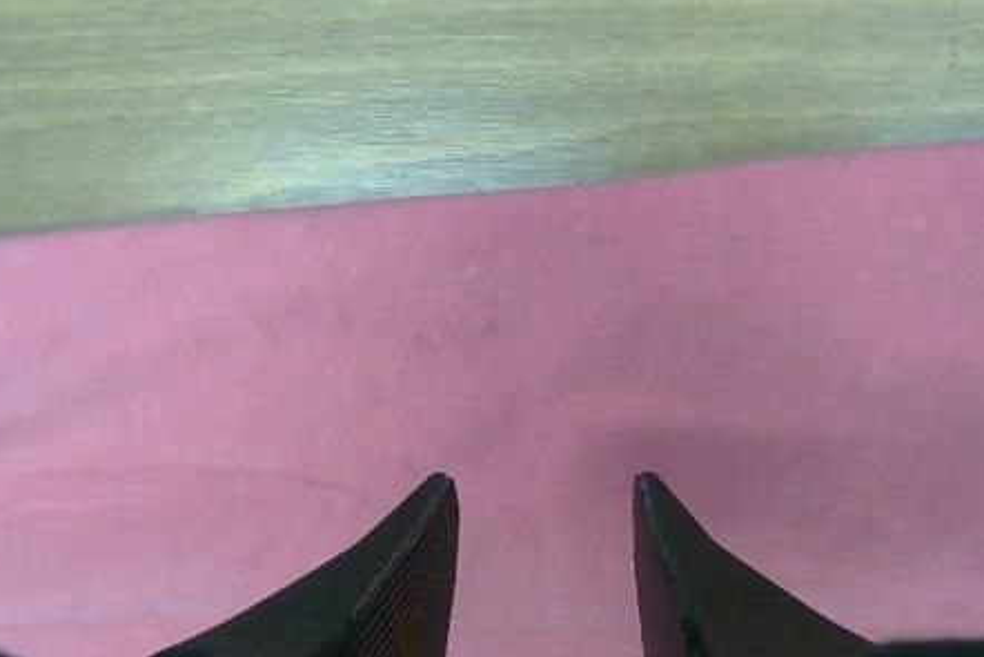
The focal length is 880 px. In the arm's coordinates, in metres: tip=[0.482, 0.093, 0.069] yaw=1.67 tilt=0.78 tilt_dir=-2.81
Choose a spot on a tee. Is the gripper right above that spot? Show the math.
Tee: pixel (528, 352)
Where the gripper would land: (600, 440)
Offset right in the image ≈ -0.016 m
Offset up in the image ≈ 0.020 m
Image right, in the arm's axes = (cos(yaw), sin(yaw)) = (cos(1.67), sin(1.67)) = (-0.099, 0.995)
Image up, in the arm's axes = (-sin(yaw), cos(yaw)) = (-0.995, -0.099)
Move = offset right · image right + offset up · image up = -0.016 · (-0.099, 0.995) + 0.020 · (-0.995, -0.099) = (-0.018, -0.018) m
Goal = tip + move = (0.482, 0.093) + (-0.018, -0.018) = (0.464, 0.075) m
Distance to move = √((-0.018)² + (-0.018)²) = 0.025 m
Lined up (within 0.02 m)? 0.025 ≥ 0.02, so no
